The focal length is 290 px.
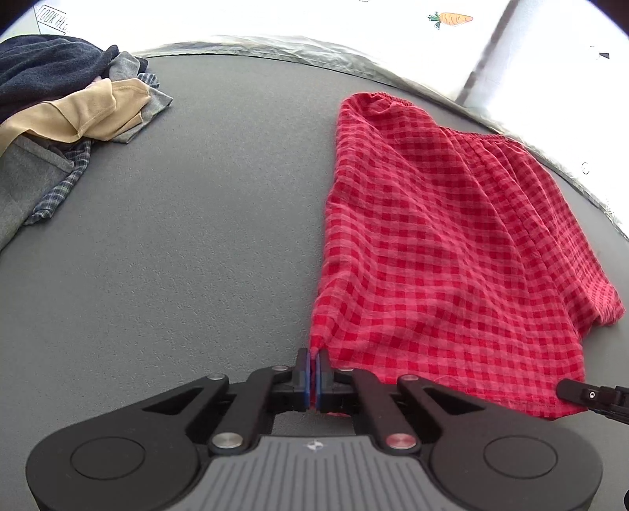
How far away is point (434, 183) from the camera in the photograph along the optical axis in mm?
275

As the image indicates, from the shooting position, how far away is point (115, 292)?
0.593 feet

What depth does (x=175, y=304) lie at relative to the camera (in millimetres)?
187

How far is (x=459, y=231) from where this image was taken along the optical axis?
9.91 inches

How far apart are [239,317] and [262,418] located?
12.5 centimetres

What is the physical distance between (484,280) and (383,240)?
102 mm

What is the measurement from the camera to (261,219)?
22.9cm

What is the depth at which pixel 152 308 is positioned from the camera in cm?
18.2

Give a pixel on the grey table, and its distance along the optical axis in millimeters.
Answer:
(189, 244), 208 millimeters

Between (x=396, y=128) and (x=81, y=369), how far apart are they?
1.232 ft

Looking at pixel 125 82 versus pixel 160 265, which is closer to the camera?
pixel 160 265

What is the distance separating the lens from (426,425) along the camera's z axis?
0.072m

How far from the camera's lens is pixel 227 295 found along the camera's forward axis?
197 millimetres

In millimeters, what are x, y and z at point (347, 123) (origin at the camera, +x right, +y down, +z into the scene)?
(36, -177, 284)

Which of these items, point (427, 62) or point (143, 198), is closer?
point (143, 198)

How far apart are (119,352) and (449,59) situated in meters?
0.566

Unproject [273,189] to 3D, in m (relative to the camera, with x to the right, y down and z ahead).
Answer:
(-0.035, -0.084, 0.245)
